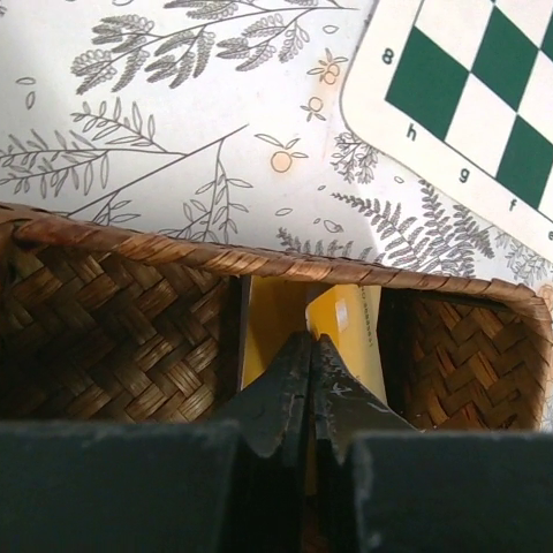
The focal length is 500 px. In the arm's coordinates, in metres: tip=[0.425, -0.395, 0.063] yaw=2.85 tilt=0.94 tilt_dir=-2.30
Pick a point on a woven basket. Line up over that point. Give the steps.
Woven basket: pixel (96, 339)
Where the gripper would land: (275, 333)
Gap right in the picture ~ -0.054 m
Gap up in the picture ~ -0.001 m
Picture right, in the arm's axes = (cos(yaw), sin(yaw)) = (cos(2.85), sin(2.85)) = (-0.958, 0.287)
Picture up, in the arm's axes = (-sin(yaw), cos(yaw)) = (-0.287, -0.958)
Move = gap right * picture right + gap up * picture up = -0.054 * (-0.958, 0.287) + (-0.001) * (-0.287, -0.958) = (0.052, -0.015) m
New position = tip + move = (0.425, -0.395) + (0.052, -0.015) = (0.477, -0.410) m
Length of the move = sqrt(0.052**2 + (-0.015)**2) = 0.054 m
Lined up to begin with (within 0.02 m)? 0.054 >= 0.02, so no
